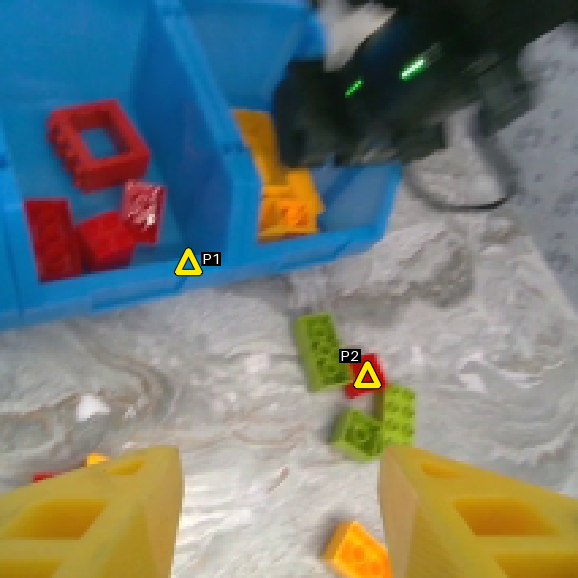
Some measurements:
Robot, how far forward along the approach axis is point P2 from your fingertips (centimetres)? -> 27.1 centimeters
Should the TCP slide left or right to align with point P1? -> Left
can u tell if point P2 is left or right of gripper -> Right
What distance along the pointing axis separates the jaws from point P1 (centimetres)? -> 25.4 centimeters
